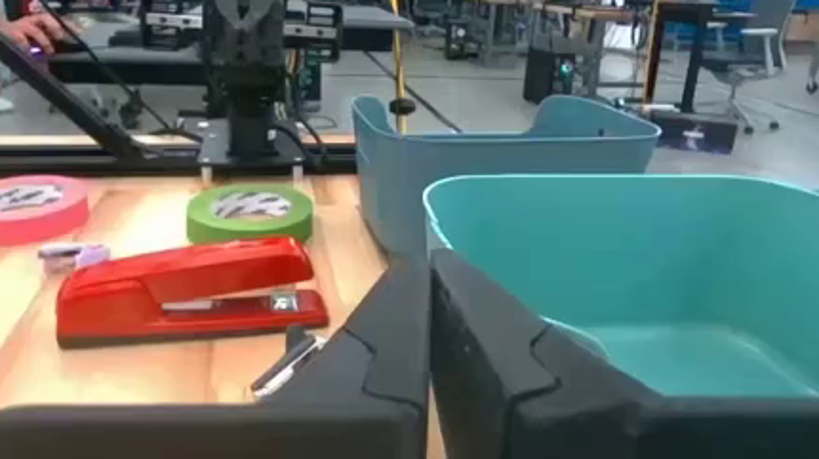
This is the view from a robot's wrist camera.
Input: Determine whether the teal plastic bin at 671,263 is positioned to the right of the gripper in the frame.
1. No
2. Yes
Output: 2
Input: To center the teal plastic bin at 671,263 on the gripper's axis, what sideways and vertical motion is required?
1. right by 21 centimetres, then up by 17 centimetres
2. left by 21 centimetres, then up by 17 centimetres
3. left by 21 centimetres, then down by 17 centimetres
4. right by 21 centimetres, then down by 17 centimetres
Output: 4
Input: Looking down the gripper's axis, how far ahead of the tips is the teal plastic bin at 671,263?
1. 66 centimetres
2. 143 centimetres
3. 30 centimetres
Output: 3
